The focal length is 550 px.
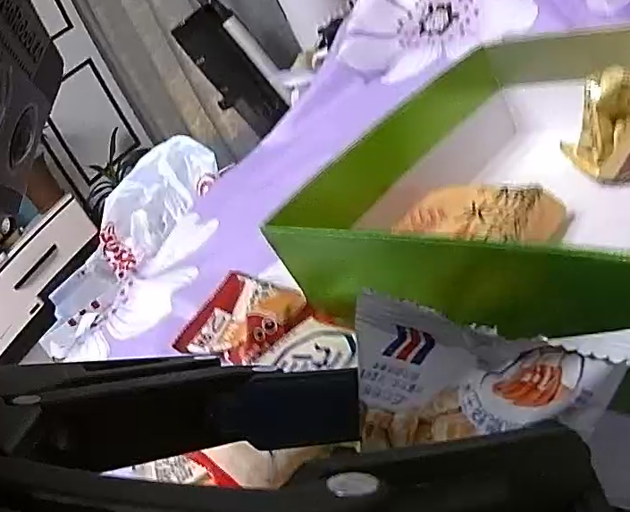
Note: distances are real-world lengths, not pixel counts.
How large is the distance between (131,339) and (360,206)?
21.1cm

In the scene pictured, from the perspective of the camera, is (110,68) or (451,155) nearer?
(451,155)

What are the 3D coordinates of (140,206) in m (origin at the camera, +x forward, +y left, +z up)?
(0.832, 0.276, 0.080)

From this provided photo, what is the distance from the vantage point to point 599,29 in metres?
0.257

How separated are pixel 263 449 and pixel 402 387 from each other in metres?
0.039

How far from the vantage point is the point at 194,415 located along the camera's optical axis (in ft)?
0.410

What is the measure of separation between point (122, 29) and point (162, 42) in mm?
270

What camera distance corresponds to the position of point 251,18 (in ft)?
5.008

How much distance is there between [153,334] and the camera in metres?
0.376

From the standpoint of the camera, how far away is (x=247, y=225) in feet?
1.431

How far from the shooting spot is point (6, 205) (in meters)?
0.122

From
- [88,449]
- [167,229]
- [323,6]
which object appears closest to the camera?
[88,449]

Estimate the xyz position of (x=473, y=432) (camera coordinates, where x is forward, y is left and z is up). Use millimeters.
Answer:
(92, -28, -31)

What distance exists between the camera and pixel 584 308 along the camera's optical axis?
133mm

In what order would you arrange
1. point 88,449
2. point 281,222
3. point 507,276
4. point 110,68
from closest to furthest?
1. point 88,449
2. point 507,276
3. point 281,222
4. point 110,68

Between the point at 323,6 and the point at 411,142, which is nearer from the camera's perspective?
the point at 411,142

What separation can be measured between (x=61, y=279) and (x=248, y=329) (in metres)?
1.938

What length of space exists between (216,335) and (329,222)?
0.094 m

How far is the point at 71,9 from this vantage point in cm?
210.9

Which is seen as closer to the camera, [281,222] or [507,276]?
[507,276]

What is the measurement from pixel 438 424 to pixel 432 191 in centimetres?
22.3

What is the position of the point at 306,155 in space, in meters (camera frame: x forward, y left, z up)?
(0.495, 0.010, 0.090)

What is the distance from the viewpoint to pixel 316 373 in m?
0.131
